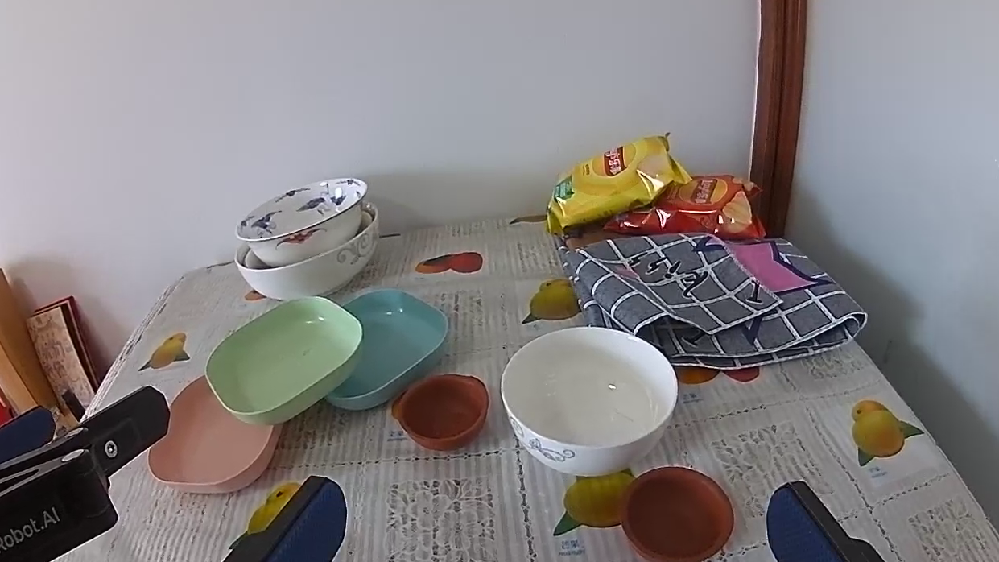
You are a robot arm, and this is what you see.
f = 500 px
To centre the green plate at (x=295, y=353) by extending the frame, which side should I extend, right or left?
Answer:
left
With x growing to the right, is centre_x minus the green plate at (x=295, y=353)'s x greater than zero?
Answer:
yes
